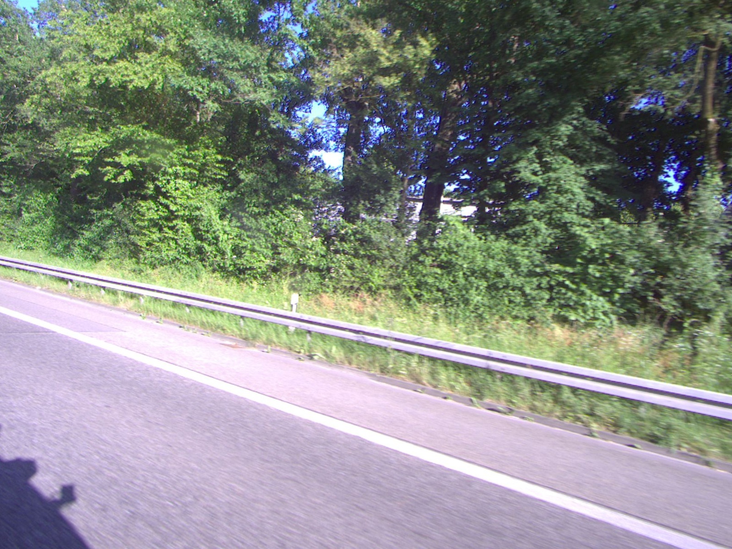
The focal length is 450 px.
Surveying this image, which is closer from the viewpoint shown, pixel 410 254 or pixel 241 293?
pixel 410 254

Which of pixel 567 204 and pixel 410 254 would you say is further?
pixel 410 254

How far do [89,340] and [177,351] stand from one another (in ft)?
4.88

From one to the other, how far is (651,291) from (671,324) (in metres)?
0.86

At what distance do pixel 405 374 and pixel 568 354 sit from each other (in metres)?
3.66

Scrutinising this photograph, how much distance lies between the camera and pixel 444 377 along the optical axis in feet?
25.3

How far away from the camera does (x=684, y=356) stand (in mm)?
9110

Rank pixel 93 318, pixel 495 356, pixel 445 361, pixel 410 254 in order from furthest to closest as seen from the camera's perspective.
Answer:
1. pixel 410 254
2. pixel 93 318
3. pixel 445 361
4. pixel 495 356

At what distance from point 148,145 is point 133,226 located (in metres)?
3.76

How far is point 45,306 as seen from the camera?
36.8 ft

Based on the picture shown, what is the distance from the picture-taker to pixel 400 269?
42.7 feet

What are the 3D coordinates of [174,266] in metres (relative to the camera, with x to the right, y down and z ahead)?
(-7.67, -0.28, 17.82)

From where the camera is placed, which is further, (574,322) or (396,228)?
(396,228)

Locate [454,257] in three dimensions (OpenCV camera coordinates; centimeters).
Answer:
(227, -42, 1174)

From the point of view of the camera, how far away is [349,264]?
13.5m

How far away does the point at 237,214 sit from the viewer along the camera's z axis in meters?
16.7

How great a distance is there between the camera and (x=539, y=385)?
7059mm

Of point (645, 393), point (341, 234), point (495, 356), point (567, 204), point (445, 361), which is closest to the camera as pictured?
point (645, 393)

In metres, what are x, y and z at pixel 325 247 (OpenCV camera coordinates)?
(-1.26, -0.79, 14.09)

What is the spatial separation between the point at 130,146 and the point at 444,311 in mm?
12471

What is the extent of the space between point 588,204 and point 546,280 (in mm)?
2153

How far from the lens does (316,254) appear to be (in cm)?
1416

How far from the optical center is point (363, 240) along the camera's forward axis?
13464 millimetres
